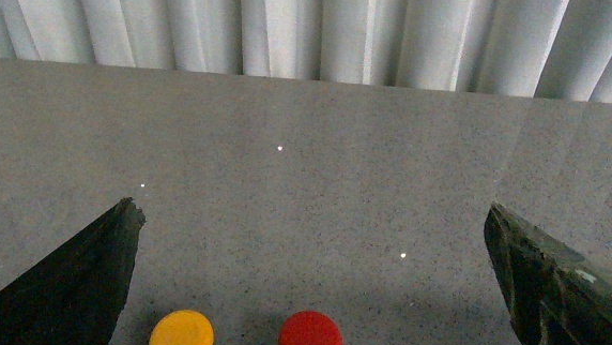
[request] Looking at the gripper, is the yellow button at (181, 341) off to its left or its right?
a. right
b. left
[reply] b
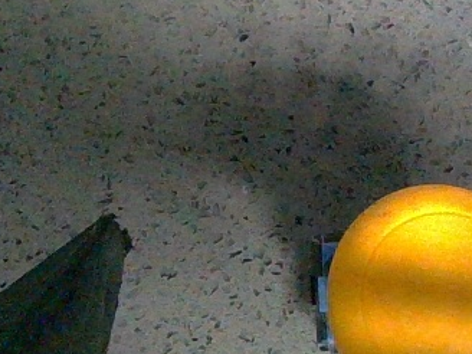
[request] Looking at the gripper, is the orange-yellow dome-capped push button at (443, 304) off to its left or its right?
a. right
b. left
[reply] a
